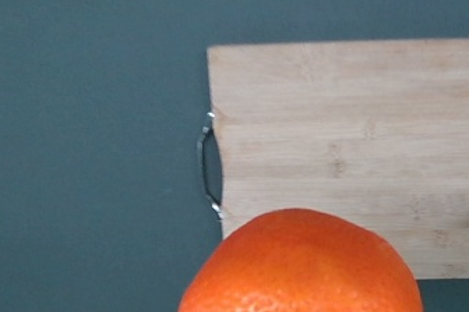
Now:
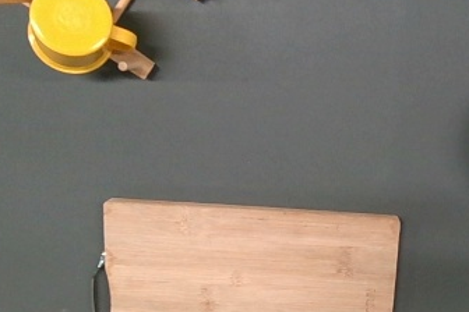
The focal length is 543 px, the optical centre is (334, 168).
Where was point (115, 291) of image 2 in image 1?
[227, 158]
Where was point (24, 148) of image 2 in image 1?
out of view
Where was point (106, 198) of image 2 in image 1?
[209, 45]
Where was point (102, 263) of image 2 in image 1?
[209, 126]
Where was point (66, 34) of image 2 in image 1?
out of view
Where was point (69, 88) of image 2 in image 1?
out of view
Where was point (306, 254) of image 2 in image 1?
[453, 91]
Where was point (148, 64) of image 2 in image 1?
out of view
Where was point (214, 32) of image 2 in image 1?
out of view
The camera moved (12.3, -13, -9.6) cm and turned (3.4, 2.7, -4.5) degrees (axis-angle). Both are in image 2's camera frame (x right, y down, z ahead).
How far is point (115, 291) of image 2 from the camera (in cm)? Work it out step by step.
In image 1: (227, 158)
Lens distortion: small
With the camera's turn undone = (227, 158) rotated by (-3.4, -2.7, 4.5) degrees = (200, 181)
Shift in y = 181 - 291 = -110 px
Pixels from centre = 181 - 168 = 13 px
Depth = (focal length * move down - pixels from centre * move ahead) / shift = (543 * (-13) - 13 * (-9.6)) / (-110) = (-7059 - (-124.8)) / (-110) = -6934.2 / (-110) = 63.0 cm
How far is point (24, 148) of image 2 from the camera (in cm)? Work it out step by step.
In image 1: out of view, so can't triangulate
Depth by eye ≈ 60.0 cm
